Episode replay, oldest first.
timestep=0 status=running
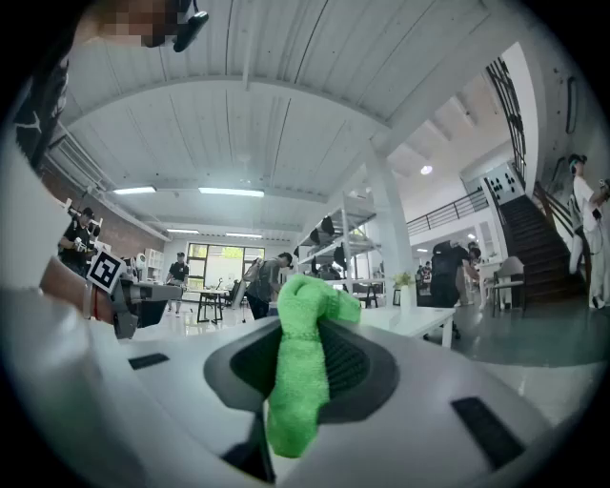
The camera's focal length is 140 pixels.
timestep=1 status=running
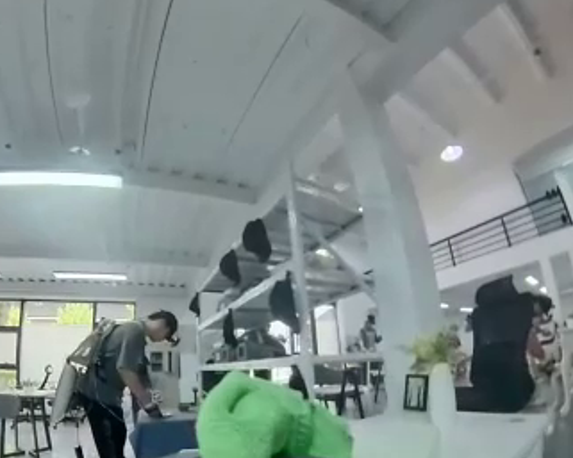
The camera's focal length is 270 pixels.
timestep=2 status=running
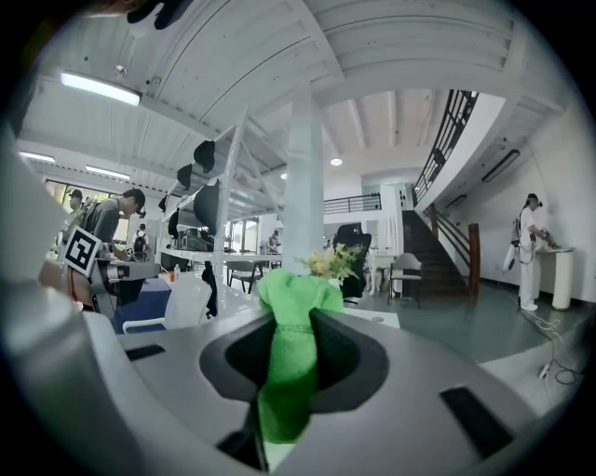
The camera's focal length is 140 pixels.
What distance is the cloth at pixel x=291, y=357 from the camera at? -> Maybe 8 centimeters.
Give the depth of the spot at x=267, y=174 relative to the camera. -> 131 centimeters from the camera.
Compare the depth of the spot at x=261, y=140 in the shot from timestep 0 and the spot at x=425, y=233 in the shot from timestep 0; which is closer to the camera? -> The spot at x=261, y=140 in the shot from timestep 0 is in front.
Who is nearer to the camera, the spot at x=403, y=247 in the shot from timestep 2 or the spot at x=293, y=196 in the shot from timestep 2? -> The spot at x=293, y=196 in the shot from timestep 2 is nearer the lens.
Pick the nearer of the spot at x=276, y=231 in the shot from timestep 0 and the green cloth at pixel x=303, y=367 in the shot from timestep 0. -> The green cloth at pixel x=303, y=367 in the shot from timestep 0 is closer to the camera.
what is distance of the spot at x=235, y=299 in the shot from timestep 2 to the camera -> It's about 116 centimeters away.
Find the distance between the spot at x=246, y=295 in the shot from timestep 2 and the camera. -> Around 130 centimeters.
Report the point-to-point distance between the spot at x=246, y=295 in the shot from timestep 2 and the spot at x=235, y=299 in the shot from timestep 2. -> I'd say 15 centimeters.
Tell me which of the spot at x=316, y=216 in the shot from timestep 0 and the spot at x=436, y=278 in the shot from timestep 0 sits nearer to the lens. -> Should be the spot at x=436, y=278 in the shot from timestep 0.
